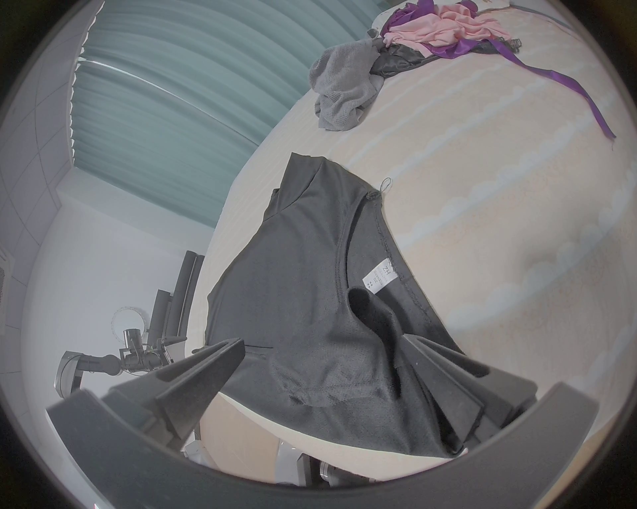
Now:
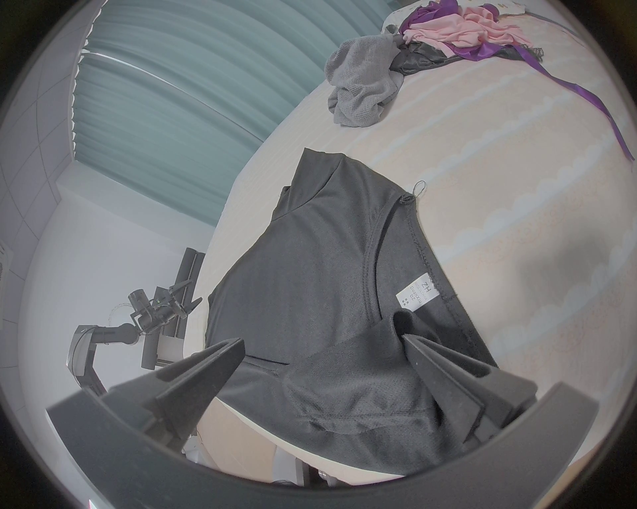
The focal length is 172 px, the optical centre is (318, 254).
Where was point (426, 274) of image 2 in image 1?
[387, 259]
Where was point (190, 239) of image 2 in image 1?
[190, 241]
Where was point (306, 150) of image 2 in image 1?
[293, 154]
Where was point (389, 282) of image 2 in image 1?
[357, 268]
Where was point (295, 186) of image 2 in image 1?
[283, 188]
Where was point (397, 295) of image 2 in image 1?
[363, 279]
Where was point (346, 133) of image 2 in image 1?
[330, 137]
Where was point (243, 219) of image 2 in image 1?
[239, 220]
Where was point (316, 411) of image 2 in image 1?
[295, 385]
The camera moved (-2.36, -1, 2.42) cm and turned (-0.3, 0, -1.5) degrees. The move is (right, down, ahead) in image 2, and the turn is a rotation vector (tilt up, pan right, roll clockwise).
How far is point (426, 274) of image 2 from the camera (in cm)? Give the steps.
In image 1: (387, 259)
Lens distortion: too large to triangulate
Estimated depth ≈ 11.8 cm
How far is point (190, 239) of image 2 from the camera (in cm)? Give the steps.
In image 1: (190, 241)
Lens distortion: too large to triangulate
Estimated depth ≈ 203.7 cm
